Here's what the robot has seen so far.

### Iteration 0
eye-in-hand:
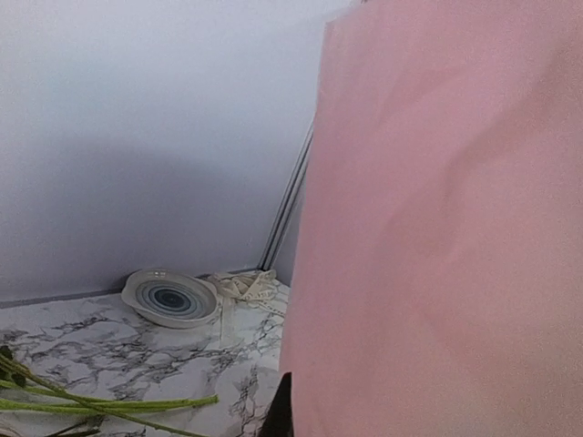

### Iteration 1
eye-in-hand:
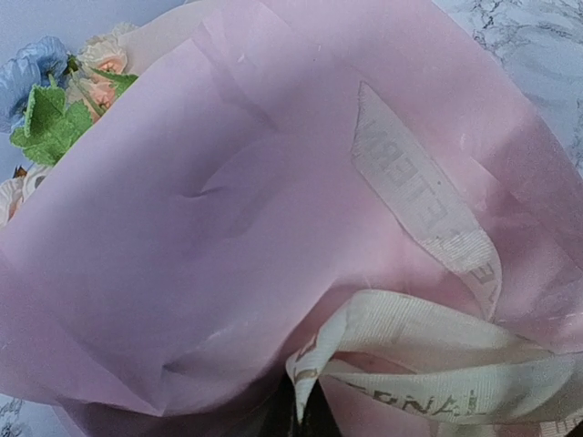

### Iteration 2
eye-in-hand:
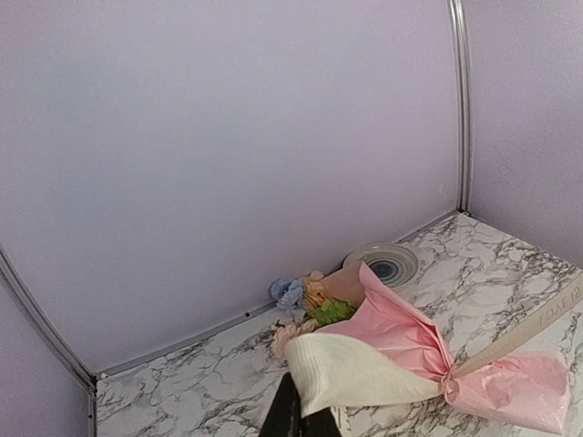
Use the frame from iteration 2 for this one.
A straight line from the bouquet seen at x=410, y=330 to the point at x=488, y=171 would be 63.1 centimeters long.
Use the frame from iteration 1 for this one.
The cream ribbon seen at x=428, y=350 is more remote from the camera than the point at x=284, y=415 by 2.0 centimeters.
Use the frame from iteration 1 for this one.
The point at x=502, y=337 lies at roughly 8.8 centimeters from the camera.
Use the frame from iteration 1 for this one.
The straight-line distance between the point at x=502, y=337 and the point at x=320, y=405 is 7.0 centimeters.
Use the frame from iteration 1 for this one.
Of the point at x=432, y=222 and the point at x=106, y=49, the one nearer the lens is the point at x=432, y=222.
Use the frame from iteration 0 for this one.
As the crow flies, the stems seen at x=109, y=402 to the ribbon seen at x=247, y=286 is 47.4 centimeters.
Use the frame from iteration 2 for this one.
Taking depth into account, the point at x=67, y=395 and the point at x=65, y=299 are 21.2 centimeters apart.
